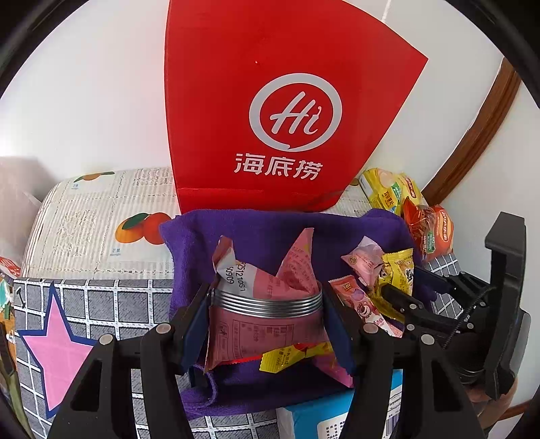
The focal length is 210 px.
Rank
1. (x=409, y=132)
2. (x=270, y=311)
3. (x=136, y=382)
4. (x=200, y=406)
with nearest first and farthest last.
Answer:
1. (x=270, y=311)
2. (x=200, y=406)
3. (x=136, y=382)
4. (x=409, y=132)

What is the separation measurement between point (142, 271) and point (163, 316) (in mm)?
59

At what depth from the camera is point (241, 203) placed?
253 millimetres

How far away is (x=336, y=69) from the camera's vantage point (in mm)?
119

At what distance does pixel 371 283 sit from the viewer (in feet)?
0.819

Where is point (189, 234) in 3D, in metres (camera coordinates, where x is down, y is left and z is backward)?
(0.000, 0.081, -0.207)

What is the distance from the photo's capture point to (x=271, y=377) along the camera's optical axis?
175 millimetres

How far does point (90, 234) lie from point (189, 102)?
22.0 centimetres

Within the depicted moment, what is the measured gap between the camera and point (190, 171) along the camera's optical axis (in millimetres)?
201

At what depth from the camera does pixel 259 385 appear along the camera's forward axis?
6.59 inches

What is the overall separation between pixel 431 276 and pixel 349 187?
24.9 centimetres

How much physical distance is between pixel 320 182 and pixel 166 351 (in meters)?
0.234

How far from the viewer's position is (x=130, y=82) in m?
0.168

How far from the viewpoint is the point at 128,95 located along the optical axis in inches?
7.15

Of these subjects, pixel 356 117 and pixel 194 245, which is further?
pixel 194 245

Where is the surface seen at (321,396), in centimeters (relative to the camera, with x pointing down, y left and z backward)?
(14.5, -4.9, -14.0)

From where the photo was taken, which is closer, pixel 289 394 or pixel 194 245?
pixel 289 394
